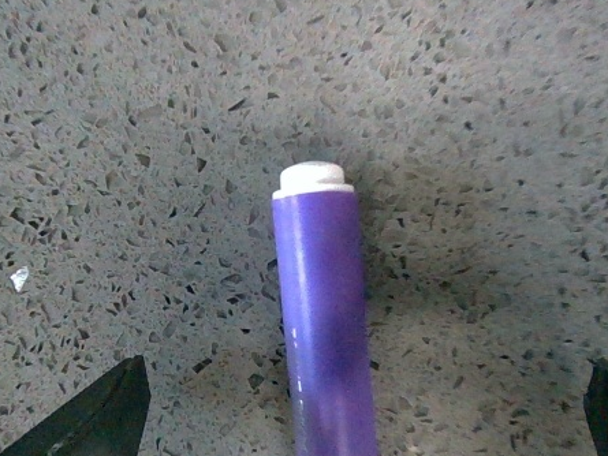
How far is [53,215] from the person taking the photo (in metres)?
0.11

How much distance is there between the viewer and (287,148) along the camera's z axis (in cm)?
10.9

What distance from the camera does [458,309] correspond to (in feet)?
0.35

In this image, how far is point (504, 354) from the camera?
0.11 m

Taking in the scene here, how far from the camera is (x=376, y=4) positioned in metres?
0.11

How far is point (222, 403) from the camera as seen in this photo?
0.11 meters

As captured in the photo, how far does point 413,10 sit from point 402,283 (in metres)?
0.05

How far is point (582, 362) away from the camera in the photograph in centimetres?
10.5

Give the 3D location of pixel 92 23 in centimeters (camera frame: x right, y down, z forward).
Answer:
(-4.2, -4.1, 11.2)

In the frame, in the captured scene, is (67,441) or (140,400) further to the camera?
(140,400)

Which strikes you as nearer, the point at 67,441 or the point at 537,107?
the point at 67,441

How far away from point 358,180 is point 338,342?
0.107 ft

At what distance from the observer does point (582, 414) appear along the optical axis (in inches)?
4.10

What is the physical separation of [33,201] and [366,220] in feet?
0.22

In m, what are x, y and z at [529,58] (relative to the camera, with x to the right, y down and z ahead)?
(0.045, -0.034, 0.110)

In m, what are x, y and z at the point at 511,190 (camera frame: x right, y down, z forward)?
(0.041, -0.007, 0.108)

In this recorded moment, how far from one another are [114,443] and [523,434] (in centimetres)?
7.7

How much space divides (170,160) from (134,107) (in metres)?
0.01

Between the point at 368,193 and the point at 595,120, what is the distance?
1.87 inches

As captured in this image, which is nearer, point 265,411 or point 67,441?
point 67,441

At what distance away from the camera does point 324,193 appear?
0.10 m
